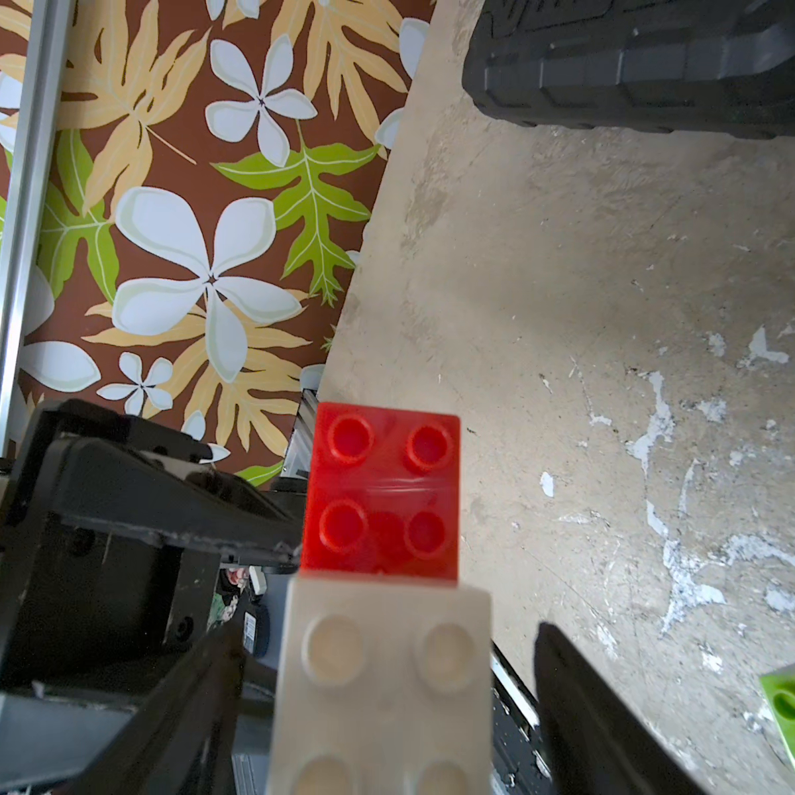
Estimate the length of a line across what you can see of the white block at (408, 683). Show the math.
True span ≈ 3.1 cm
Edges: (277, 683), (490, 683)
Span in the image = 490 − 277 = 213 px
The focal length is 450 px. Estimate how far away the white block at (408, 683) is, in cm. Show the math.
Distance = focal length × true span / span in the image = 450 × 3.1 / 213 = 6.5 cm
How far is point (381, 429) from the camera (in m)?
0.093
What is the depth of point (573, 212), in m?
0.354
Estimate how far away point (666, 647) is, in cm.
25.4
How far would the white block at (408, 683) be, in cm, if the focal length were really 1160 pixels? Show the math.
Distance = focal length × true span / span in the image = 1160 × 3.1 / 213 = 16.9 cm
